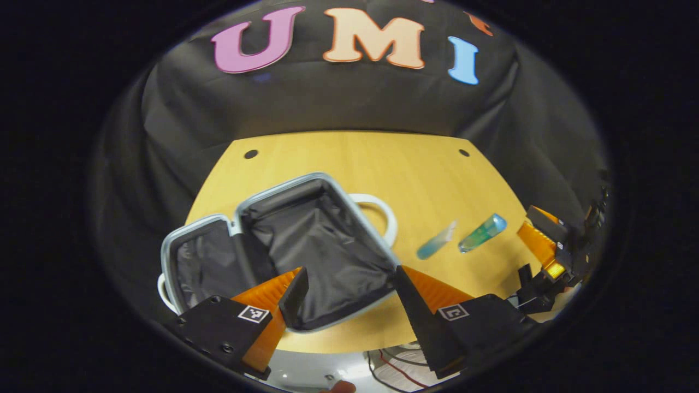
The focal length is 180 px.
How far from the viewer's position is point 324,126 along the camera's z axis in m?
0.605

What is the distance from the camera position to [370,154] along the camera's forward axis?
0.557m

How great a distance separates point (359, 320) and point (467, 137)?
2.971ft

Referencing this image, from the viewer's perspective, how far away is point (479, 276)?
0.283m

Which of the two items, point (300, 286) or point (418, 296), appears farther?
point (300, 286)

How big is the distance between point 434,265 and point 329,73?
662mm

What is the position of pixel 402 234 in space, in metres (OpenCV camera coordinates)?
(0.117, 0.088, 0.365)

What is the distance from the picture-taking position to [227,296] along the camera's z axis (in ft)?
0.642

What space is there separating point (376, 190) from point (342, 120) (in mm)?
345

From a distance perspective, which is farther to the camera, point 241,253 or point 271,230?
point 271,230

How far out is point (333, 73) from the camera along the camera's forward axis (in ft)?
1.360

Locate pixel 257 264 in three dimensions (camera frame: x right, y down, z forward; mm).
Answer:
(-151, 122, 242)

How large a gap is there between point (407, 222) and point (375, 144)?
0.358 m

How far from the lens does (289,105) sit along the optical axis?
1.651ft

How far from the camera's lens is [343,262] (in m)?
0.306

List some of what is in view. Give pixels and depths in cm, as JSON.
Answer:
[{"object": "open suitcase", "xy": [306, 251], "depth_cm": 31.4}, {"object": "wooden table", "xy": [383, 164], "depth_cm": 52.7}, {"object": "blue bottle", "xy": [482, 233], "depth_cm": 25.8}]

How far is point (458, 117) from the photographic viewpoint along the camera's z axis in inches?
22.13

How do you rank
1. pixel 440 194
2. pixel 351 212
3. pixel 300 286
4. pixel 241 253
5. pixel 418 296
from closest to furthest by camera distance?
pixel 418 296
pixel 300 286
pixel 241 253
pixel 351 212
pixel 440 194
